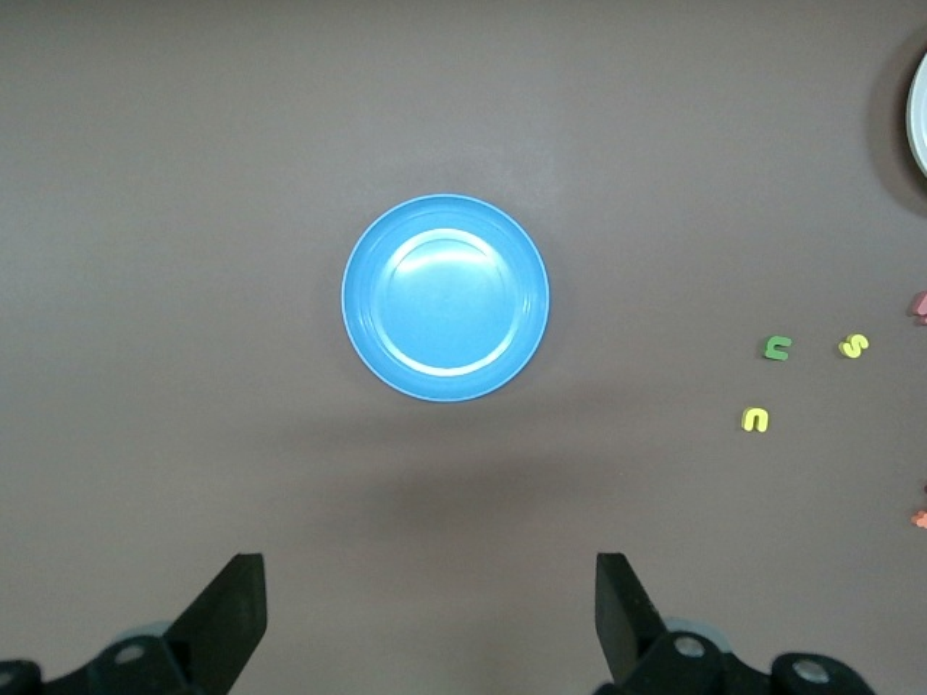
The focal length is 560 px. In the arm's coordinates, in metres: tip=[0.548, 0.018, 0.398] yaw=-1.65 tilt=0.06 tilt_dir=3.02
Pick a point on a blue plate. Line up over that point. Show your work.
Blue plate: at (445, 296)
Where the gripper would land: (458, 358)
Error right in the picture ~ -0.012 m
Error up in the picture ~ 0.061 m
Picture right, in the arm's axes = (cos(yaw), sin(yaw)) = (cos(-1.65), sin(-1.65)) = (-0.079, -0.997)
Picture up, in the arm's axes = (-sin(yaw), cos(yaw)) = (0.997, -0.079)
Move = error right * picture right + error up * picture up = -0.012 * (-0.079, -0.997) + 0.061 * (0.997, -0.079) = (0.062, 0.007) m
New position = tip + move = (0.548, 0.018) + (0.062, 0.007) = (0.610, 0.025) m
Distance to move = sqrt(0.062**2 + 0.007**2) = 0.062 m
Lined up to begin with (within 0.02 m)? 0.062 >= 0.02, so no
